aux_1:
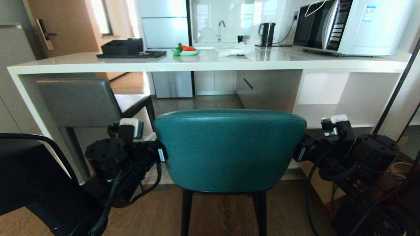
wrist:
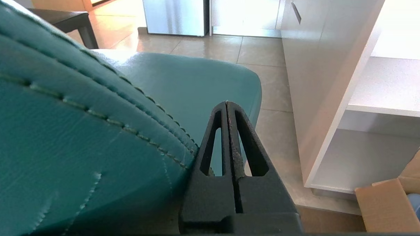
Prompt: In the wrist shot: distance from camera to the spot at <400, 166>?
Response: 0.87 meters.

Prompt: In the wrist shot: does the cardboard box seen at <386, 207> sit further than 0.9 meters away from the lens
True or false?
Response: False.

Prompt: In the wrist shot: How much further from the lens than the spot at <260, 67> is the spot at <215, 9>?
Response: 0.40 meters.

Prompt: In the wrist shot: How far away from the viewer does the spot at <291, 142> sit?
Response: 1.14 meters.

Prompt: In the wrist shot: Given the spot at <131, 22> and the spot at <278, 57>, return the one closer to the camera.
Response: The spot at <278, 57>.

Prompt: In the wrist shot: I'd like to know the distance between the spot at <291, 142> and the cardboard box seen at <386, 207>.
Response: 0.51 meters.

